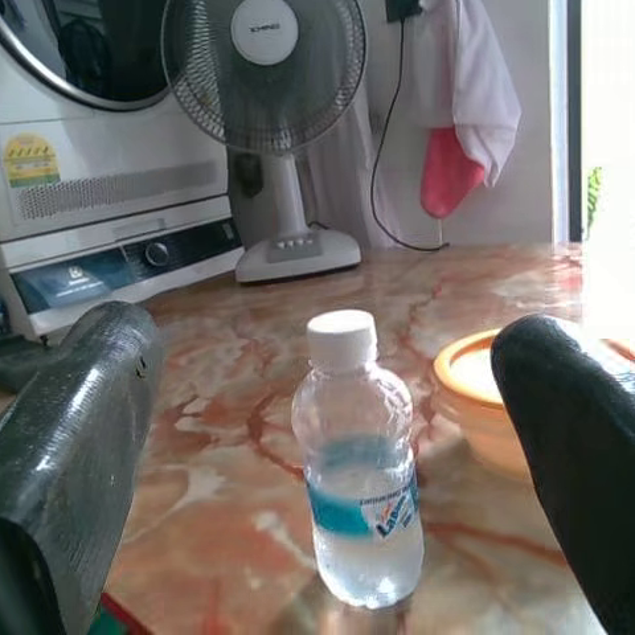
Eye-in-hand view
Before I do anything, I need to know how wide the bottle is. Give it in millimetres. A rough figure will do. 50
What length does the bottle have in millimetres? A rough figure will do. 139
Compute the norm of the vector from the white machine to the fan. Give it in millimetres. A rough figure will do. 379
